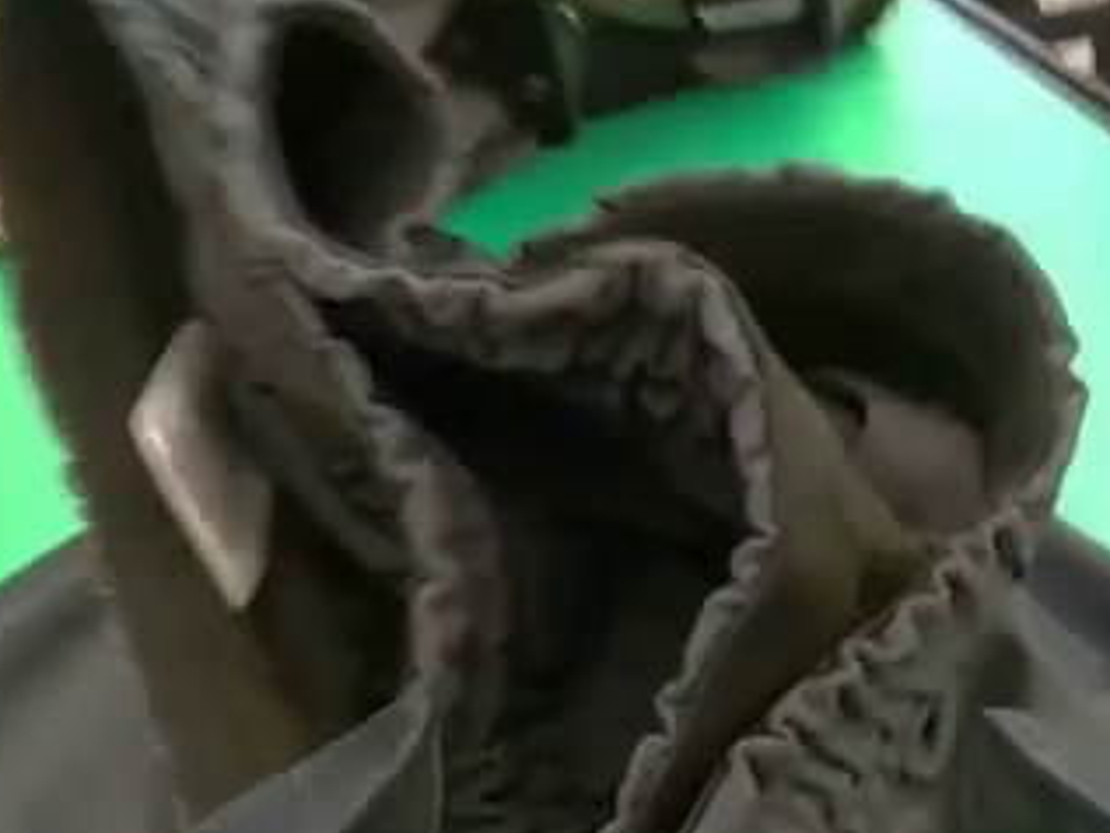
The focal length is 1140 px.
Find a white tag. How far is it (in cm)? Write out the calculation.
Pixel: (218, 491)
Opposite edges: (158, 362), (257, 586)
Span in pixels = sqrt((257 - 158)^2 + (586 - 362)^2) = 245 px
Real span ≈ 3.5 cm
Depth = focal length * real span / span in pixels = 1140 * 3.5 / 245 = 16.3 cm
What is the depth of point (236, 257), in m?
0.14
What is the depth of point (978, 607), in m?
0.13
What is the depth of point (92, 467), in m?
0.16
